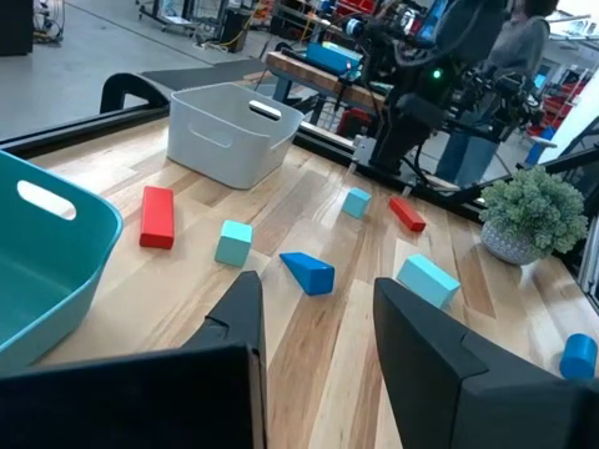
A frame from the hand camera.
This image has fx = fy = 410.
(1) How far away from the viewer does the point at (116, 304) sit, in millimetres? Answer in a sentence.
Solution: Along the camera's viewing axis, the point at (116, 304) is 307mm out.
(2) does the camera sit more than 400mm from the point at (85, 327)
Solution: Nope.
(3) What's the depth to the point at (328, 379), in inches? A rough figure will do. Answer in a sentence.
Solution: The depth of the point at (328, 379) is 12in.
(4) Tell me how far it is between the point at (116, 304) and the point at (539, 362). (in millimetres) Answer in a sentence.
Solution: The estimated distance from the point at (539, 362) to the point at (116, 304) is 422mm.
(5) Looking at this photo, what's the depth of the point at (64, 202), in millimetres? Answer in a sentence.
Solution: The z-distance from the camera to the point at (64, 202) is 390mm.
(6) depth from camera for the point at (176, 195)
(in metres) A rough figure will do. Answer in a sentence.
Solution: The distance from the camera to the point at (176, 195) is 0.47m.
